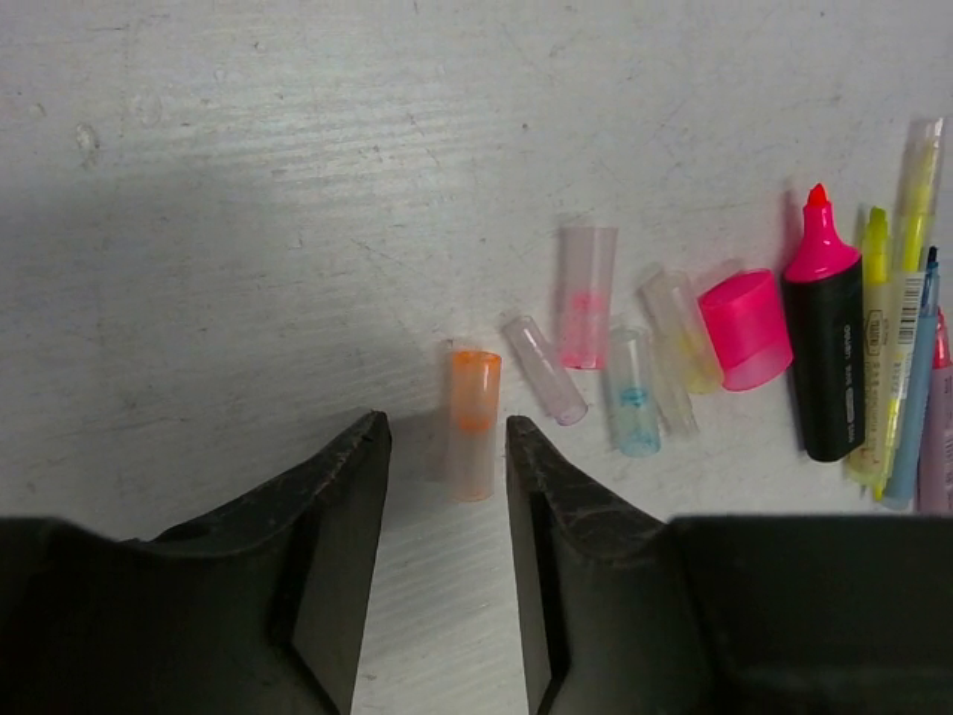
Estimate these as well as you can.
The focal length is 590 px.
Prompt: Tell me how much farther the gripper must advance to line up with the translucent orange pen cap at [474, 368].
Response: 1.6 centimeters

Prompt: Determine whether the pink cap at [742, 313] is within 5 centimeters of the end-effector fingertips.
Response: no

Prompt: sideways move needed to align with the translucent orange pen cap at [474, 368]?
Response: right 0.8 centimeters

